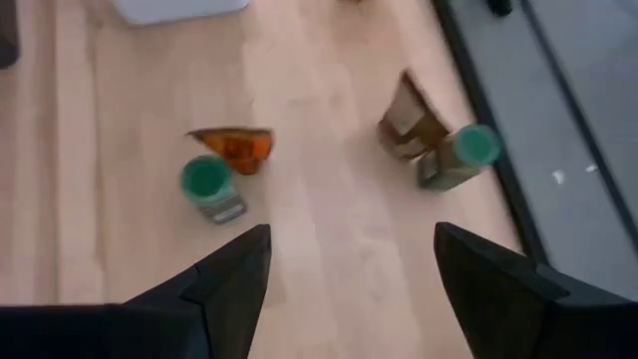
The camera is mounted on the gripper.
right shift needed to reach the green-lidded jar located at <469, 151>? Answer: Yes
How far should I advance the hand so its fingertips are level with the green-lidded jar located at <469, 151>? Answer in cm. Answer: 21.4 cm
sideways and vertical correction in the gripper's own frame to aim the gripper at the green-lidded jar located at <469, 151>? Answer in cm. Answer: Right by 13.7 cm, down by 3.0 cm
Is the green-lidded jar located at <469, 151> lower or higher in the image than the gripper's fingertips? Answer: Higher
